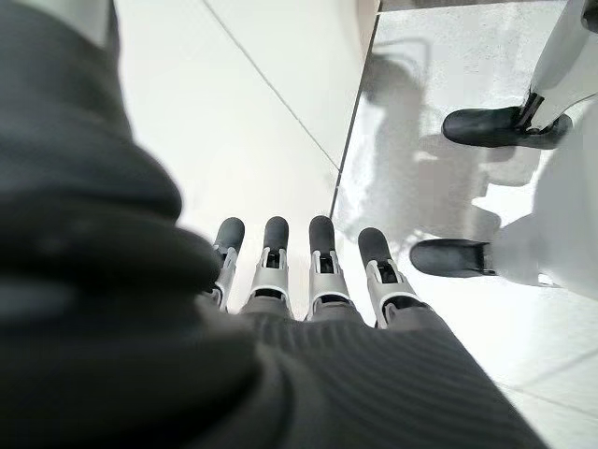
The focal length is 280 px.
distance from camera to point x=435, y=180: 48.3 centimetres
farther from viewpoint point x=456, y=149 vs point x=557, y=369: point x=456, y=149
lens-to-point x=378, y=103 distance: 54.4 centimetres
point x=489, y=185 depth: 44.8 centimetres
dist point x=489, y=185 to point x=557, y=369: 28.2 centimetres
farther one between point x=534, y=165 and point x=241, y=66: point x=534, y=165
